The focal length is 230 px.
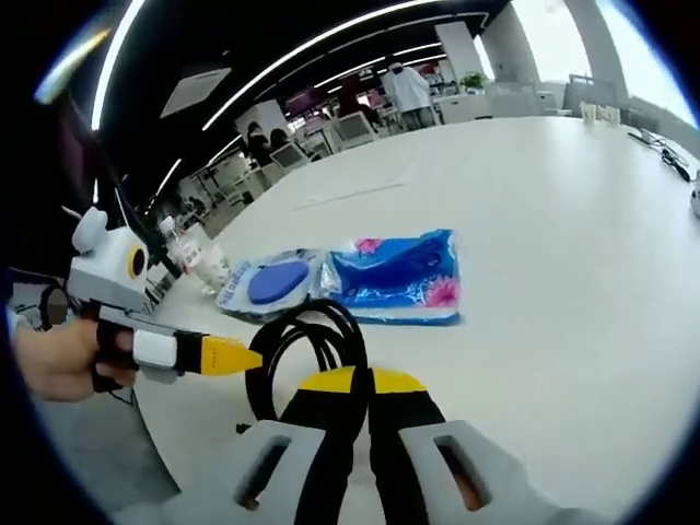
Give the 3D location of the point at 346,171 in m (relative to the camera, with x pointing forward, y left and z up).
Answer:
(0.653, 0.044, 0.287)

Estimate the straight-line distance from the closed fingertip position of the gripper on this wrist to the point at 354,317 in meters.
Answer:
0.08

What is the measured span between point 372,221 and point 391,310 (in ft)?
0.58

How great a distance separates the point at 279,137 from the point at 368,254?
9.955 feet

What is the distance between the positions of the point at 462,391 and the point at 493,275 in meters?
0.11

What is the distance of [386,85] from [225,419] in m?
2.95

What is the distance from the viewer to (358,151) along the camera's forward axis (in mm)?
856

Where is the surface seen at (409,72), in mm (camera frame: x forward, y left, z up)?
(1816, -536, 2122)

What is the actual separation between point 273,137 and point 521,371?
3.30m

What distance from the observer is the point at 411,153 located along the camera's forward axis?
55.5 cm

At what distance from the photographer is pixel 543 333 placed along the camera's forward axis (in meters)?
0.12

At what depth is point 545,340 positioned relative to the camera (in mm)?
118

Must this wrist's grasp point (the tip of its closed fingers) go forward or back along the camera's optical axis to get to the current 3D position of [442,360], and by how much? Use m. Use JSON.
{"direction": "forward", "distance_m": 0.019}

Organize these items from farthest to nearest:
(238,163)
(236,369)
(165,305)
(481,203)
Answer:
1. (238,163)
2. (165,305)
3. (481,203)
4. (236,369)

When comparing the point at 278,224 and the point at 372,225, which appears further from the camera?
the point at 278,224

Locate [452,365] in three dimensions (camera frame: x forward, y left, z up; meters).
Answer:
(0.141, -0.064, -0.070)

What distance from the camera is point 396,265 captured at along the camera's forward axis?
0.21 m

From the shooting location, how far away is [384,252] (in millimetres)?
249

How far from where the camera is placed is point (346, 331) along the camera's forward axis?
144mm

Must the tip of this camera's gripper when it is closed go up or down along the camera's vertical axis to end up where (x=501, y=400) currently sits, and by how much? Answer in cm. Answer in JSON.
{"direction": "down", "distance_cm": 2.9}

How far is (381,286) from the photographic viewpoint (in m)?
0.22

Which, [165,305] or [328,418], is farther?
[165,305]

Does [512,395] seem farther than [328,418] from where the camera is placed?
Yes

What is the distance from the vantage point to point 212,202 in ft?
16.00

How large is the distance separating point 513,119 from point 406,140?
17.50 inches

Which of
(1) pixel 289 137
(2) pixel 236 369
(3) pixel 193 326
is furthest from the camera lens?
(1) pixel 289 137

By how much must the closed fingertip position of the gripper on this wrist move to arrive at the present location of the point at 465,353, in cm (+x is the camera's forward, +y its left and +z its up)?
(1.5, -6.3, -0.7)
